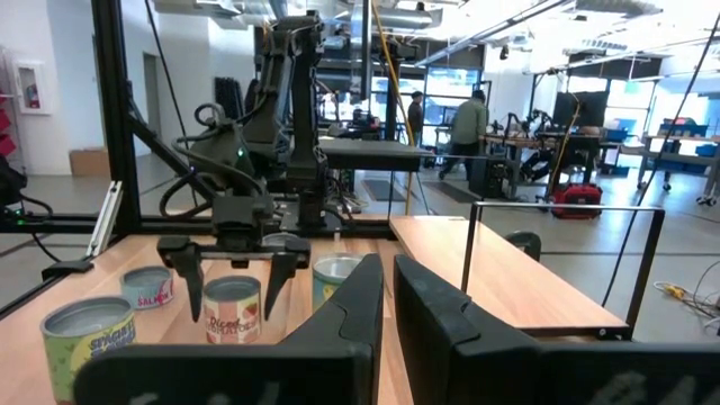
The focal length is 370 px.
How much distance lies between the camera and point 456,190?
441.4cm

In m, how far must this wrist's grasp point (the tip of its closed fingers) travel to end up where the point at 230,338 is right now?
0.348

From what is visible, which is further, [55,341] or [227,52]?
[227,52]

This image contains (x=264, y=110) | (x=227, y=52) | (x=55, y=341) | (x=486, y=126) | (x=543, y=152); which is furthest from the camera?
(x=227, y=52)

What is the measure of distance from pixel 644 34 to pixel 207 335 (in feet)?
20.257

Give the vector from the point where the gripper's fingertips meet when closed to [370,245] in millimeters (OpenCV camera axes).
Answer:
(14, 63, 617)

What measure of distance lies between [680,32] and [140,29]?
6.995 meters

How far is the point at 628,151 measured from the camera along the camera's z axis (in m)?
4.597

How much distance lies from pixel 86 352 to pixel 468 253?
0.353m

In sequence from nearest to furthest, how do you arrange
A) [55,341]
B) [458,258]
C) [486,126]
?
[55,341]
[458,258]
[486,126]

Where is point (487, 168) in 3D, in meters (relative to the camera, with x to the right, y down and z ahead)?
(1.524, -0.435, 4.283)

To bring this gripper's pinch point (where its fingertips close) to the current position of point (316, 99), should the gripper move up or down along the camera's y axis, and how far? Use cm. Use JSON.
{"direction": "up", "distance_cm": 21.5}

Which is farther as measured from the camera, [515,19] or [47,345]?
[515,19]

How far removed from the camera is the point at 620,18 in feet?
15.119

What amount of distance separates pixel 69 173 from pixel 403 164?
4898 mm

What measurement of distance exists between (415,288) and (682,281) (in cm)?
354.2

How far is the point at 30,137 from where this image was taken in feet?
13.726

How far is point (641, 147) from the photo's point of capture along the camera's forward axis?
4.573 metres

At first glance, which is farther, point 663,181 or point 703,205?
point 663,181

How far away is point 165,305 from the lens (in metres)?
0.474

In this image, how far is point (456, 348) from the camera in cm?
6.1

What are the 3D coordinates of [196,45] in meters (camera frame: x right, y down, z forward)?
(-2.272, -2.235, 5.057)

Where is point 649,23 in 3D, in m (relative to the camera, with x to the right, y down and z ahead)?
(3.711, -2.320, 4.588)

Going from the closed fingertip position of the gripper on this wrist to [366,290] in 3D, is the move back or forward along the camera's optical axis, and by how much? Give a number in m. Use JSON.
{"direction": "back", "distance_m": 0.030}

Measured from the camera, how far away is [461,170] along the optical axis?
15.912ft

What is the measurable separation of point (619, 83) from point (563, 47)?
0.873 metres

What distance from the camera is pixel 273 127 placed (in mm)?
525
